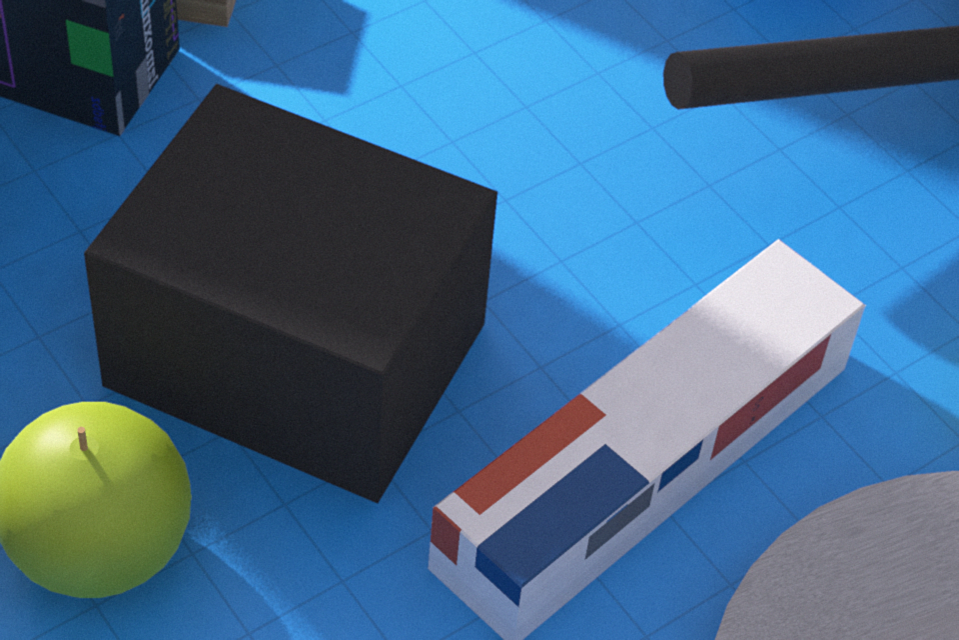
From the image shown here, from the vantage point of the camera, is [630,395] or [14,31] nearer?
[630,395]

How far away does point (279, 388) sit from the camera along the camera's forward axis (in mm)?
705

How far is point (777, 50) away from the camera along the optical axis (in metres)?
0.790

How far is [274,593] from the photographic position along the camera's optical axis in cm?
70.7

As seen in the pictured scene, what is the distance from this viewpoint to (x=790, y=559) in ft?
2.314

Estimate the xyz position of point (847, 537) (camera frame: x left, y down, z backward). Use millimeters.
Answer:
(-128, 75, -715)

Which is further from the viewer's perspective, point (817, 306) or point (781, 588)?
point (817, 306)

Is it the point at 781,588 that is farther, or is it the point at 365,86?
the point at 365,86

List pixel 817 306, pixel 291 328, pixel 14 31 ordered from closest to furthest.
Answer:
1. pixel 291 328
2. pixel 817 306
3. pixel 14 31

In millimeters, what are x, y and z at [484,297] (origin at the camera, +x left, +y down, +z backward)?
(-2, -8, -768)

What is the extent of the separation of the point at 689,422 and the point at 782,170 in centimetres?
17.2

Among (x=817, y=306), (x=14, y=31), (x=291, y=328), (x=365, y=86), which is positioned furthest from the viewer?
(x=365, y=86)

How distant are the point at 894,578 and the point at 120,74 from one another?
354mm

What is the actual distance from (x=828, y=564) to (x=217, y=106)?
0.270 meters

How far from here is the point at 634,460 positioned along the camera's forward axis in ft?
2.301

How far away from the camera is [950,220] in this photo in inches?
32.80

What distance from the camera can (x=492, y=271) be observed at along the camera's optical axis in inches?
31.58

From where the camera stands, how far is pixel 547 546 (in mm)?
678

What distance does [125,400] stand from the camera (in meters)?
0.753

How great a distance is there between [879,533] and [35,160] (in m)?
0.361

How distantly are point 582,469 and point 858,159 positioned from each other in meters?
0.228

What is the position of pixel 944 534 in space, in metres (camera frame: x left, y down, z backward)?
(-0.163, 0.075, -0.723)

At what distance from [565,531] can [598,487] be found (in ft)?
0.070
